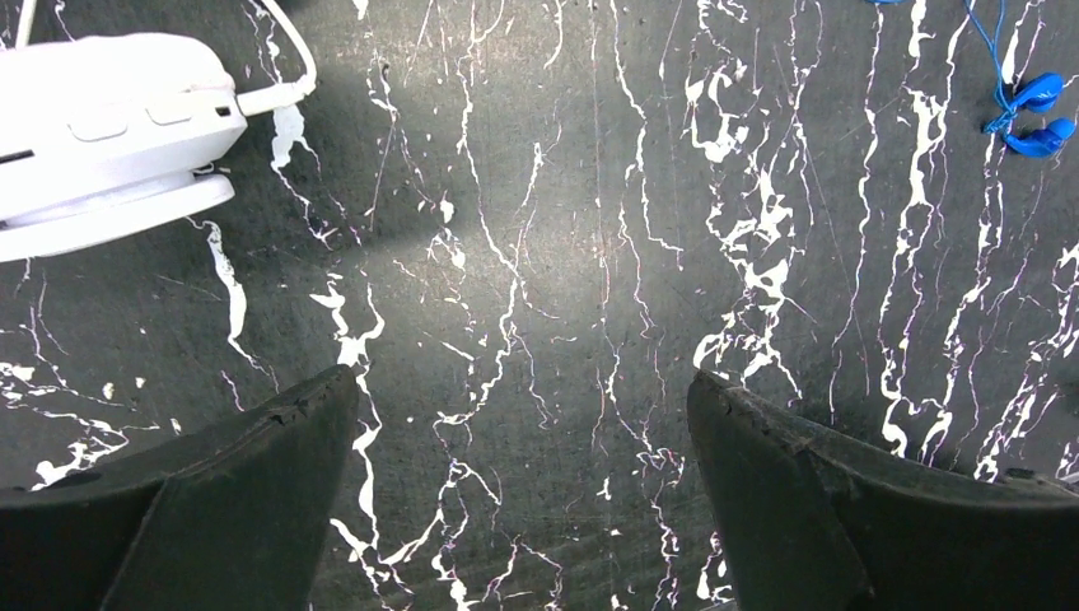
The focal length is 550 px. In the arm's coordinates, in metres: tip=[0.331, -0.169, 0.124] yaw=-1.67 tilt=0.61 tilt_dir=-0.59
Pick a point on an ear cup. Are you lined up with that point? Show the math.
Ear cup: at (1036, 98)
Spot straight below the gripper: (450, 272)
Offset right in the image ~ 0.319 m
Offset up in the image ~ 0.075 m
Image right, in the arm's axes = (cos(yaw), sin(yaw)) = (cos(-1.67), sin(-1.67)) = (-0.099, -0.995)
Image up, in the arm's axes = (-sin(yaw), cos(yaw)) = (0.995, -0.099)
Move = offset right * image right + offset up * image up = 0.319 * (-0.099, -0.995) + 0.075 * (0.995, -0.099) = (0.043, -0.325) m
Target = tip + move = (0.331, -0.169) + (0.043, -0.325) = (0.374, -0.494) m
Length of the move = sqrt(0.043**2 + (-0.325)**2) = 0.328 m
Lined up (within 0.02 m)? 0.328 >= 0.02, so no
